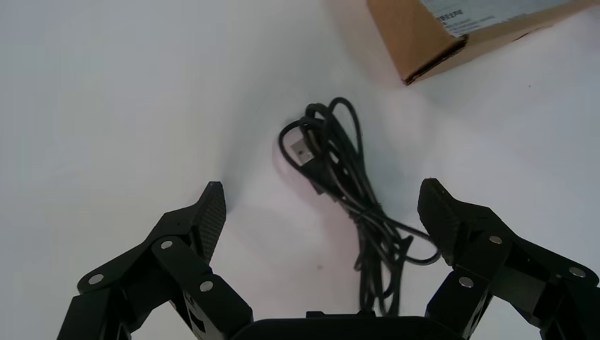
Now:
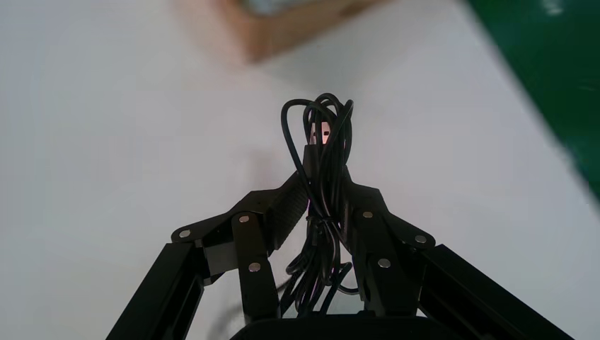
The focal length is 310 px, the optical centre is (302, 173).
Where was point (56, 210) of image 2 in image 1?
hidden
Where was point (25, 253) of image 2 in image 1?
hidden
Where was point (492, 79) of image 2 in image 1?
out of view
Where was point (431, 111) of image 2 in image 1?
out of view
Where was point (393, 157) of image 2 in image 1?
[569, 210]
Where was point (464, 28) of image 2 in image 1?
out of view
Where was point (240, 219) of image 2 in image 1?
on the gripper
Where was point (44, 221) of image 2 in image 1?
hidden
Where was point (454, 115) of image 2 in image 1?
out of view
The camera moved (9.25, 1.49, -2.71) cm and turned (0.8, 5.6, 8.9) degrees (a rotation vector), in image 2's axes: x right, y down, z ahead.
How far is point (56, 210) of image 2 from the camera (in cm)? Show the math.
In image 1: hidden, so can't triangulate
Depth by eye: about 19.2 cm
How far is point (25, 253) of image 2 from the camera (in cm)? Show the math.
In image 1: hidden, so can't triangulate
Depth by eye: about 18.4 cm
